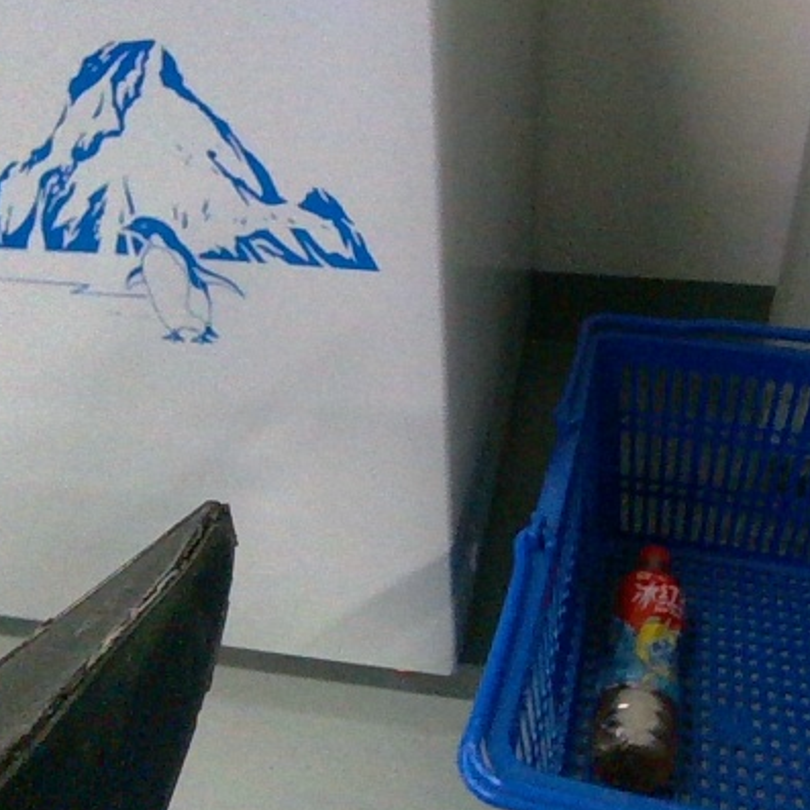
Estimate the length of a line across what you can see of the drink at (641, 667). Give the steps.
Real span ≈ 5.2 cm
Endpoints: (610, 666), (675, 670)
Span in the image = √((675 − 610)² + (670 − 666)²) = 65 px
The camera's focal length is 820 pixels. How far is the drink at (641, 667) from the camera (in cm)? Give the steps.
Depth = focal length × real span ÷ span in the image = 820 × 5.2 ÷ 65 = 65.6 cm
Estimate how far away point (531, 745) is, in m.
0.491
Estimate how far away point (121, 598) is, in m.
0.079
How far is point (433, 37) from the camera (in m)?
0.406
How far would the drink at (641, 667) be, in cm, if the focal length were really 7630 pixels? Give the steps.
Depth = focal length × real span ÷ span in the image = 7630 × 5.2 ÷ 65 = 610.4 cm
